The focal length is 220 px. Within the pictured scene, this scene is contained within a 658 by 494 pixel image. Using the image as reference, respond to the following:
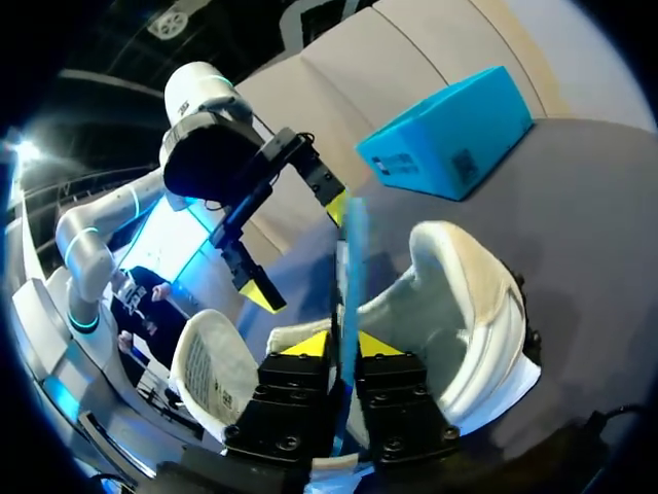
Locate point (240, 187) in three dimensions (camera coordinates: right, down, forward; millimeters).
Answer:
(-91, -57, 169)

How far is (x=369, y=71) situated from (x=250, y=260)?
1.89 m

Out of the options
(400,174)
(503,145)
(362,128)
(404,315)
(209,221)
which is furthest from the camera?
(209,221)

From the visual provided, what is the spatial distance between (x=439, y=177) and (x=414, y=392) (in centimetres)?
31.2

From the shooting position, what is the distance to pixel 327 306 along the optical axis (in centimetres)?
34.3

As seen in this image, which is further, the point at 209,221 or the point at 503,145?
the point at 209,221

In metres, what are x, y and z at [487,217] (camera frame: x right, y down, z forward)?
(0.180, -0.044, 0.224)

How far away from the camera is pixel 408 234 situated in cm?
33.1

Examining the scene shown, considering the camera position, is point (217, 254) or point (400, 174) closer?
point (400, 174)

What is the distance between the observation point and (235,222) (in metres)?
0.18

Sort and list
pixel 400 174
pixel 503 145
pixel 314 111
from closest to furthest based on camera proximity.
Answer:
pixel 503 145 < pixel 400 174 < pixel 314 111

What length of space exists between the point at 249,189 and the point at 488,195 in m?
0.30

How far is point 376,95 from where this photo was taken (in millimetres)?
1427

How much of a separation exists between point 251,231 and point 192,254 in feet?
2.09

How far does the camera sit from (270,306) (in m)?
0.17

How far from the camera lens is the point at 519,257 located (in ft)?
0.51

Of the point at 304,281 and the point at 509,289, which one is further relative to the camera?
the point at 304,281

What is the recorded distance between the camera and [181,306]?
1838 millimetres

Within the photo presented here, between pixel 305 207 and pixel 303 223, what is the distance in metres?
0.15

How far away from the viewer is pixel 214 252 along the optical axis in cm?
182.0

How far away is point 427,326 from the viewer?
125 millimetres

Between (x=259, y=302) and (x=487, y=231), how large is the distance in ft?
0.82

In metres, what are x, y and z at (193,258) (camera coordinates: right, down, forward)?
(-1.467, 0.056, 1.765)
